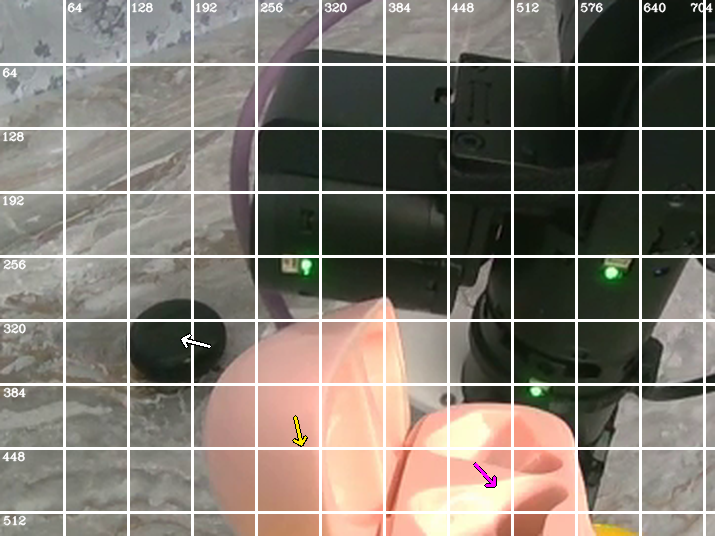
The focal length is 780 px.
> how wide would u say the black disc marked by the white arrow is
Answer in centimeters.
4.9
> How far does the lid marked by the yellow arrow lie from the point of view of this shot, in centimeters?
6.5
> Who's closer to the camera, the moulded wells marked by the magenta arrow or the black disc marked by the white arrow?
moulded wells
